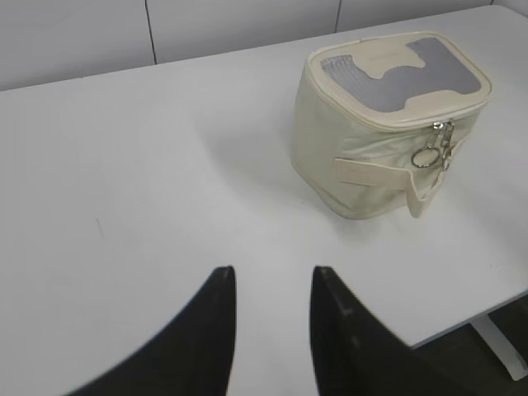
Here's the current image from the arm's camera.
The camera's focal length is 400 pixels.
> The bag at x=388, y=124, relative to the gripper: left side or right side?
right
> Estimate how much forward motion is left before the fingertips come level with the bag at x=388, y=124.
~10.4 in
